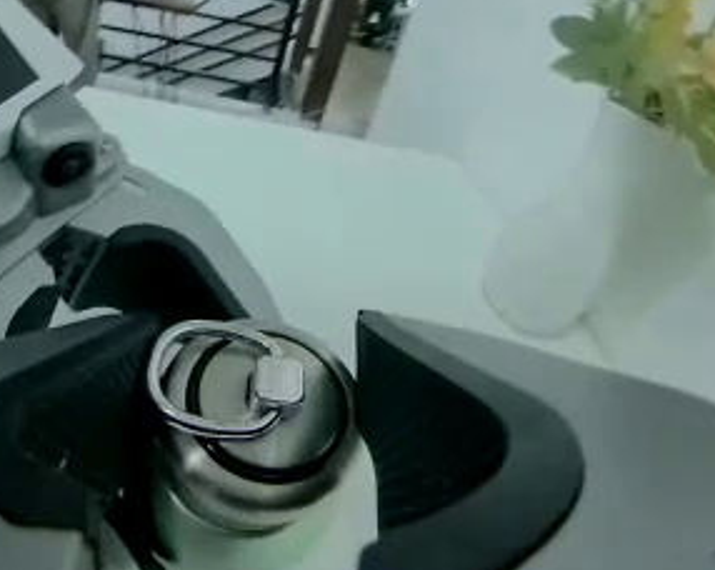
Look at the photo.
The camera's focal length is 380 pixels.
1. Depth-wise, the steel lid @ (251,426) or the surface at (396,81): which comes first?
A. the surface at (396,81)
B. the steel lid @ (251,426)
B.
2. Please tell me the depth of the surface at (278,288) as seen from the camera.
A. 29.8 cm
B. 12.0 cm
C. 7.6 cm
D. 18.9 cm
A.
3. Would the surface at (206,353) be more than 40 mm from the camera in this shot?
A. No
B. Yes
B.
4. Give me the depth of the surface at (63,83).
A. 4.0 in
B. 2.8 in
B.
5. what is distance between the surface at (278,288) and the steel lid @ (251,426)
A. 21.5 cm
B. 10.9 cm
A.
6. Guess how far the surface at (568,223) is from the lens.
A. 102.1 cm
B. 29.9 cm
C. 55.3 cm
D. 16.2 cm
B.
